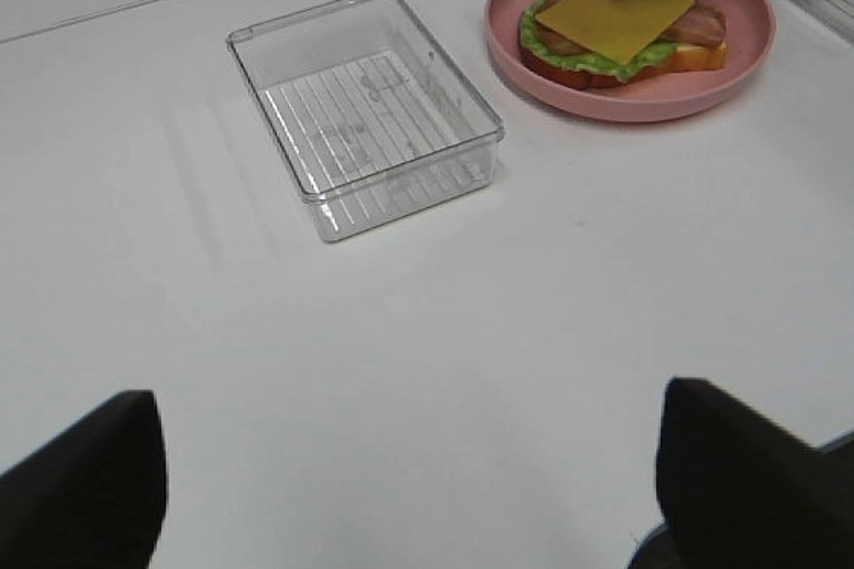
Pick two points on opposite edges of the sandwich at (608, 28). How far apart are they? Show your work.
Actual size ≈ 15.1 cm
Opposite edges: (520, 41), (722, 13)
Size in pixels = sqrt((722 - 520)^2 + (41 - 13)^2) = 204 px
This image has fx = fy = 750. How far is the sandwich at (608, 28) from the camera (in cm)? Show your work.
Depth = focal length * actual size / size in pixels = 750 * 15.1 / 204 = 55.5 cm
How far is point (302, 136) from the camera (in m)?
0.546
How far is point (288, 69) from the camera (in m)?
0.583
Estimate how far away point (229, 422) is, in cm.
39.9
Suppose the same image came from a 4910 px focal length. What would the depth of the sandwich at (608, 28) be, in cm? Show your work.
Depth = focal length * actual size / size in pixels = 4910 * 15.1 / 204 = 363.4 cm
